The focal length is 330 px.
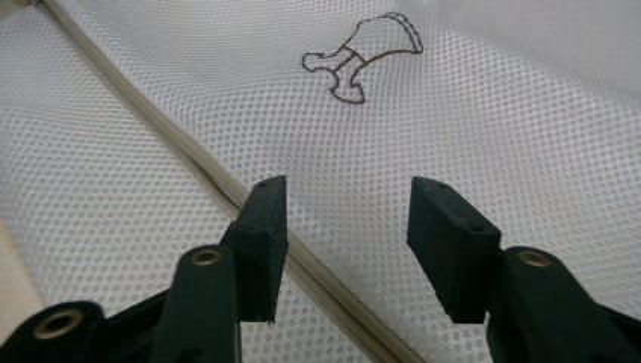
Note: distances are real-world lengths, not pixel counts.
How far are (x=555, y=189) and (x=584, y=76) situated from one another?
77mm

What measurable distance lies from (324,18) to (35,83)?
0.18 metres

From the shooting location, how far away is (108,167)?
0.17m

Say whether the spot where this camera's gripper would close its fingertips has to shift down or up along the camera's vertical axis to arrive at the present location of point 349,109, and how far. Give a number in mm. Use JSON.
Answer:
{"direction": "up", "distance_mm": 47}

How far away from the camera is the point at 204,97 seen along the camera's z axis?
0.570 ft

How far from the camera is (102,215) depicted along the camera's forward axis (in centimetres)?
15.5

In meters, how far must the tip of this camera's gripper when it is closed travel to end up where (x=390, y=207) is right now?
0.05

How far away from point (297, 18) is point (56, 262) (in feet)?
0.62

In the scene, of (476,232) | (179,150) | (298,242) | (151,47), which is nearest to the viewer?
(476,232)

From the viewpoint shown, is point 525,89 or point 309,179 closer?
point 309,179

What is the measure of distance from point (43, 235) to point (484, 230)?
180 mm

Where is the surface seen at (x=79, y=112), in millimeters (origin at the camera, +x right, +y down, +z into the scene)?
(-137, -40, 186)

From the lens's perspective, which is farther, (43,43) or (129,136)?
(43,43)

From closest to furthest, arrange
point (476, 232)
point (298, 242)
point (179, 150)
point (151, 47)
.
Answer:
1. point (476, 232)
2. point (298, 242)
3. point (179, 150)
4. point (151, 47)

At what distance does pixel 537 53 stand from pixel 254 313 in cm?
22.5

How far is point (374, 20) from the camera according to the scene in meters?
0.20

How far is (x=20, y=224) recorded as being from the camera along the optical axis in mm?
151

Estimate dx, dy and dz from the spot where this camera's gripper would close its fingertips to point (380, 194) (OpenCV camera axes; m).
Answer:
(0.020, -0.002, 0.046)

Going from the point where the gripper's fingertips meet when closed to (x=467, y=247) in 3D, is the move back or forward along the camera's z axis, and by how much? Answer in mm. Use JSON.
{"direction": "back", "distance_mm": 40}

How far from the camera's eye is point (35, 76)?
0.652ft

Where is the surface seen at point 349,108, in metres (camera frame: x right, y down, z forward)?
(0.017, -0.040, 0.176)

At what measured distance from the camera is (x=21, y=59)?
0.20 metres

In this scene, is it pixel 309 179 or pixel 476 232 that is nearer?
pixel 476 232

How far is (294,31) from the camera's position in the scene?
0.686 ft

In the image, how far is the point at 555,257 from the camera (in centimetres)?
6.9

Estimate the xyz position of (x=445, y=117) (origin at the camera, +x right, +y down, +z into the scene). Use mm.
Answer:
(70, -36, 181)

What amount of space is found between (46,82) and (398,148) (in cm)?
21.3
